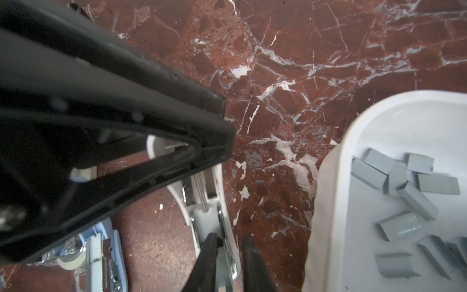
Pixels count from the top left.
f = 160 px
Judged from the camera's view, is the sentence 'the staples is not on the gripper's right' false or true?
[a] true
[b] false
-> b
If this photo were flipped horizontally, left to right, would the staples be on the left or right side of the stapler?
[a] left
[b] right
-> a
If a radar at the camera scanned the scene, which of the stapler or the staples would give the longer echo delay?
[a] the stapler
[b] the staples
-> b
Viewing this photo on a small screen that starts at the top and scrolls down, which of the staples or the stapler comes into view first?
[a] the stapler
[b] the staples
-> b
